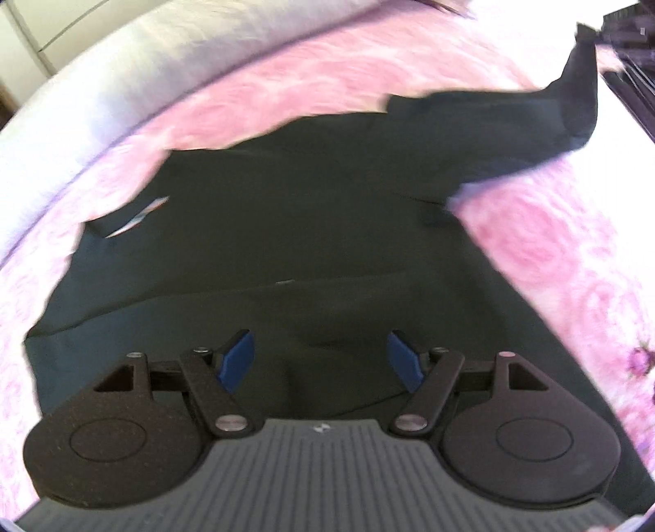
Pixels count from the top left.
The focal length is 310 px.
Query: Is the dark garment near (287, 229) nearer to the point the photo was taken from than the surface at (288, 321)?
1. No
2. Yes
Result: 1
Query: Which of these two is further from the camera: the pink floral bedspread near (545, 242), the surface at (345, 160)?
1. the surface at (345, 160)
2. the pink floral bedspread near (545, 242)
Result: 1
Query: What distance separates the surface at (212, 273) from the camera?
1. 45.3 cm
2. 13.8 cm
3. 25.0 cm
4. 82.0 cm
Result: 3
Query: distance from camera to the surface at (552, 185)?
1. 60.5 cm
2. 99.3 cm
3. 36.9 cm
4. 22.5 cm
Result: 4
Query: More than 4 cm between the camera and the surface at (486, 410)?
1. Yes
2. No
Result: 1
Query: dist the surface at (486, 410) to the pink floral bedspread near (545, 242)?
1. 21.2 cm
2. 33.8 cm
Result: 1
